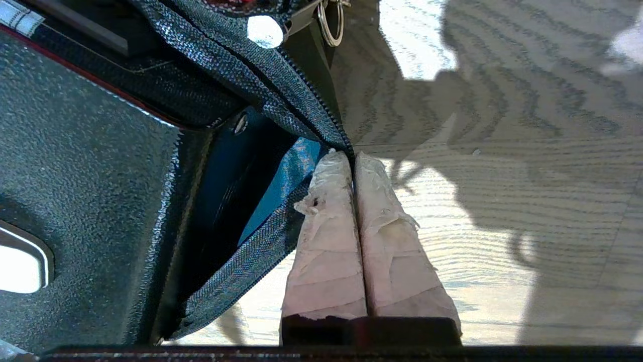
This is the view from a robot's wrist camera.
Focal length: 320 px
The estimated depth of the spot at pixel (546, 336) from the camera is 12.0 inches.
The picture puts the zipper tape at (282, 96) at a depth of 4.6 inches.
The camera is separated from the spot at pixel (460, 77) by 7.9 inches.
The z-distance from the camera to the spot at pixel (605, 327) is 11.2 inches.
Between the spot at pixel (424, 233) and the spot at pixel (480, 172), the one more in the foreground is the spot at pixel (480, 172).
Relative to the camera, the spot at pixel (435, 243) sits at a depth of 10.5 inches.
